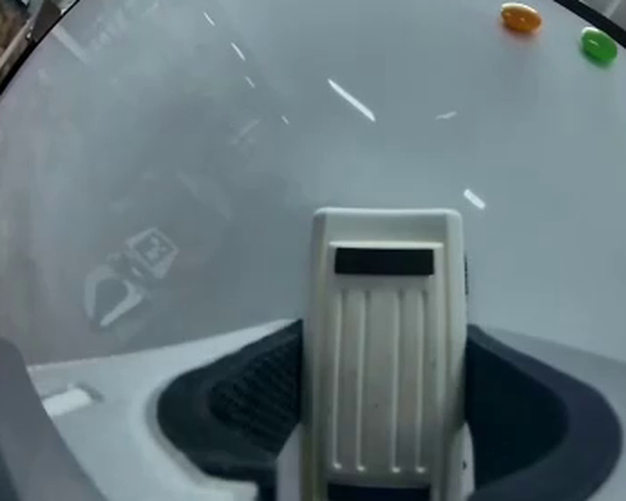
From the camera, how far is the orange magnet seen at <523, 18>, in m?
0.103m.
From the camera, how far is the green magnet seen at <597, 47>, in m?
0.085m.
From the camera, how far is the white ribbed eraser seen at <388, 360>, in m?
0.081m.
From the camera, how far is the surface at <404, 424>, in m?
0.079m.
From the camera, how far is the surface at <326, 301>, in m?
0.090m.
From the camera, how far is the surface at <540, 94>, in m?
0.103m.
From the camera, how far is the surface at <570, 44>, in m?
0.096m.
